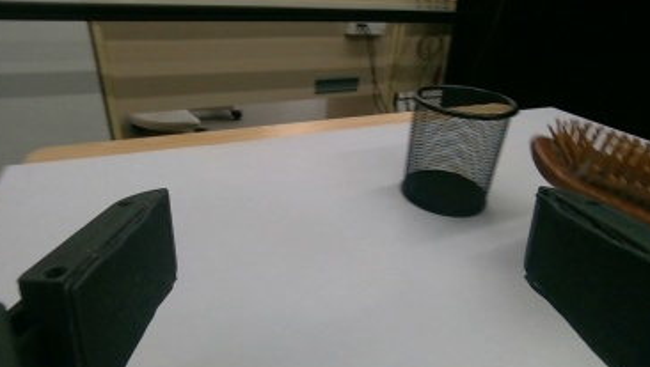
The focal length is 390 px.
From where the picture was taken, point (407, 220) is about 34.2 centimetres away.
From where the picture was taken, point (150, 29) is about 124.4 centimetres away.
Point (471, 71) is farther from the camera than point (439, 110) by 118.9 centimetres.
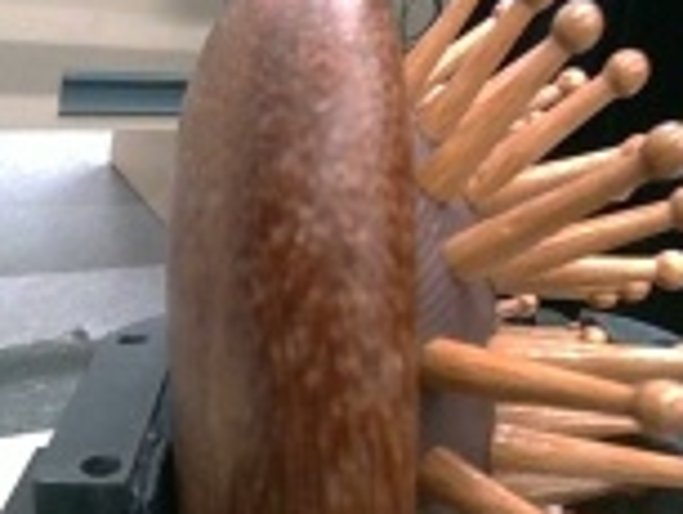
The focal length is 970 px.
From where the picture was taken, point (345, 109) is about 7.0 centimetres away.
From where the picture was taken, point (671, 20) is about 133.6 centimetres away.
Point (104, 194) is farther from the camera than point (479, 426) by 185.4 centimetres.
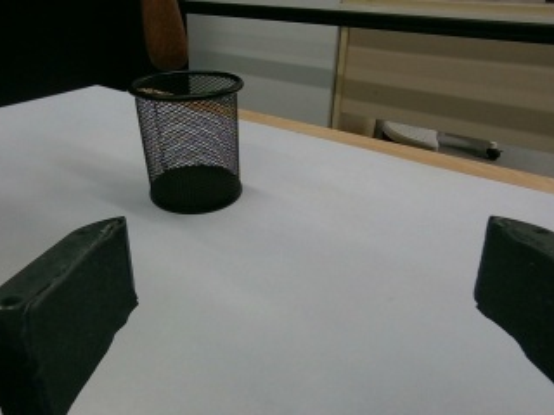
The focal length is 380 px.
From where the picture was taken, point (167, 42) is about 26.7 centimetres away.
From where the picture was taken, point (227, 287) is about 24.2 centimetres away.
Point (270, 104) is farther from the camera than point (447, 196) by 128.2 centimetres.
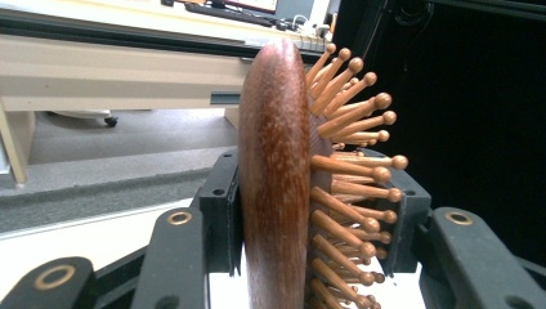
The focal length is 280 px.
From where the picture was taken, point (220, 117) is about 206.6 centimetres away.
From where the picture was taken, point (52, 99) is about 106.5 centimetres away.
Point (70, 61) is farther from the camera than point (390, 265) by 93.5 centimetres.
